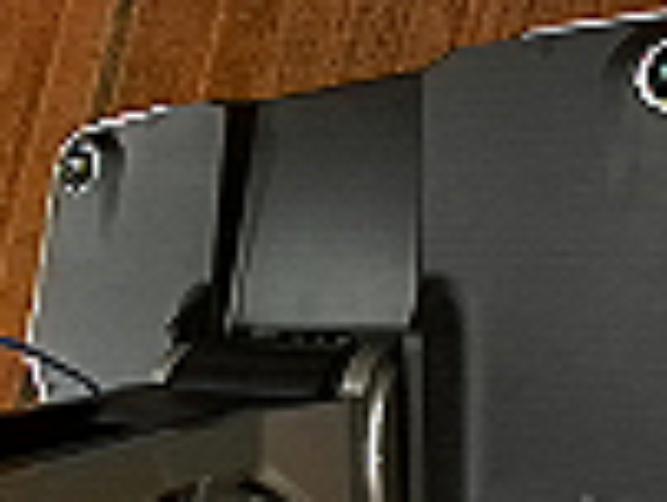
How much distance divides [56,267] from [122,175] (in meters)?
0.12

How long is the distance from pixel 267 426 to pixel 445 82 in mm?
292

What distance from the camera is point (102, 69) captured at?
3.195ft

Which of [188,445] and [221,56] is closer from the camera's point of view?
[188,445]

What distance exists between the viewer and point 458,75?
0.46m

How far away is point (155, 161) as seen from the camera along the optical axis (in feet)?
1.87

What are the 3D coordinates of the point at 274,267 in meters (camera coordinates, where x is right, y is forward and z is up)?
(-0.054, 0.533, -0.015)

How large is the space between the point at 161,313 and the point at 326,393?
0.797 ft

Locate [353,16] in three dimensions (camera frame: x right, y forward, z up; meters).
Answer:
(0.025, 0.801, 0.313)

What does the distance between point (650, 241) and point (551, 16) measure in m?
0.40

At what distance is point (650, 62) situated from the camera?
0.41 m

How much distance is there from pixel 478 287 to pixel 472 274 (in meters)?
0.01

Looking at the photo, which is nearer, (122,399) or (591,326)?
(122,399)

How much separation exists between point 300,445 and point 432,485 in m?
0.14

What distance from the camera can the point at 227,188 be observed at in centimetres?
54.4

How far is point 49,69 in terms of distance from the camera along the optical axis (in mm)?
1023

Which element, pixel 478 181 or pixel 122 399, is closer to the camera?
pixel 122 399

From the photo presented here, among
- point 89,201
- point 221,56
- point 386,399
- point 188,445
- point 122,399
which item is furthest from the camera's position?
point 221,56

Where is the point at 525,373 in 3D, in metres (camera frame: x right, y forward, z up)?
(0.128, 0.406, -0.082)

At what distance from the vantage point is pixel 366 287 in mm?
484

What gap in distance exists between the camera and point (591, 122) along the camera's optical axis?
0.42 meters

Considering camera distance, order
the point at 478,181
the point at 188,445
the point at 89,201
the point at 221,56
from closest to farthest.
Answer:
the point at 188,445 < the point at 478,181 < the point at 89,201 < the point at 221,56

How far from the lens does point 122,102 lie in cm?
95.6
